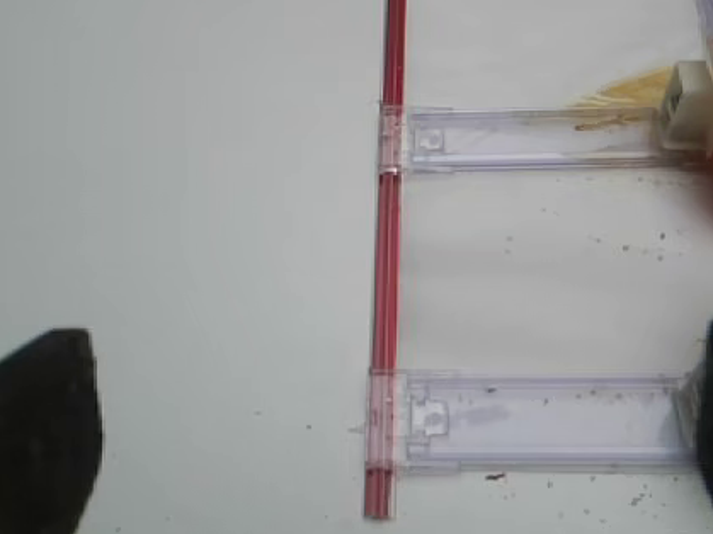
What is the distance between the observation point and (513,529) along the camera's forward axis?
31.7 cm

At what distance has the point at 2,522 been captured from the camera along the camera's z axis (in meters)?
0.10

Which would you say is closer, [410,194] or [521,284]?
[521,284]

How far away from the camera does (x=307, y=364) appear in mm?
357

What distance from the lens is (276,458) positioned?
1.116 ft

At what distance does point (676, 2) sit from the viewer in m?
0.43

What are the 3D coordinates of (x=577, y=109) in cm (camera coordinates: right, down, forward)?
(11.0, -7.8, 40.5)

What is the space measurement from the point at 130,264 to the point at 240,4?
0.561ft

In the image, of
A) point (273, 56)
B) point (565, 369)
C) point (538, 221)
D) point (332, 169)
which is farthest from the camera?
point (273, 56)

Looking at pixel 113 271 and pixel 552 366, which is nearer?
pixel 552 366

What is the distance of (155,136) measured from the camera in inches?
16.81

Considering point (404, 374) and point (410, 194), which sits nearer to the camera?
point (404, 374)

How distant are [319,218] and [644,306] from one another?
0.15 meters

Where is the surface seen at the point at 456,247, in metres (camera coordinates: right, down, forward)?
(0.045, -0.009, 0.375)

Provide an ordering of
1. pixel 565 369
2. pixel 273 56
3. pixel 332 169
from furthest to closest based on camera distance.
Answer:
pixel 273 56, pixel 332 169, pixel 565 369

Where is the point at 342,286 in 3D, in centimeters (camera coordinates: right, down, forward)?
(-0.6, 0.9, 37.3)

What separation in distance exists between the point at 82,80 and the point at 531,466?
0.31 metres

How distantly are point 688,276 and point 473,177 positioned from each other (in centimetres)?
10.5

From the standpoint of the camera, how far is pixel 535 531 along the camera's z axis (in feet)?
1.04

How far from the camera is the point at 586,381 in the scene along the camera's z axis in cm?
33.9

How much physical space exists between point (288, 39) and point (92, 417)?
1.177 feet

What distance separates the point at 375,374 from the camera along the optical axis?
35.1 cm
